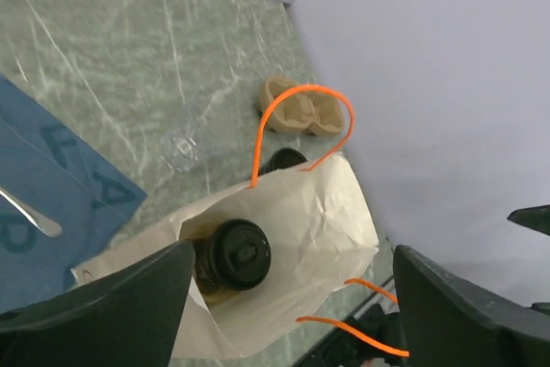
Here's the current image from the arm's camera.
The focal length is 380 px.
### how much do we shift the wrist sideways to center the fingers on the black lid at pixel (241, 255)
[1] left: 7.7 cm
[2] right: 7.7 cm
[1] left: 7.7 cm

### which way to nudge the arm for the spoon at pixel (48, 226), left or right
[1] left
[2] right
[1] left

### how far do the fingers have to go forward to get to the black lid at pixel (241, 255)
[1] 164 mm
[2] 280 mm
[1] 164 mm

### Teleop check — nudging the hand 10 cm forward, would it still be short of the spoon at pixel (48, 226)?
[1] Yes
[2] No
[1] Yes

